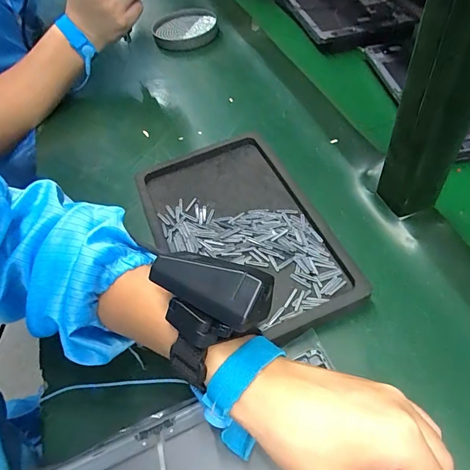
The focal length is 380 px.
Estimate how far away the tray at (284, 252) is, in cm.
37.5
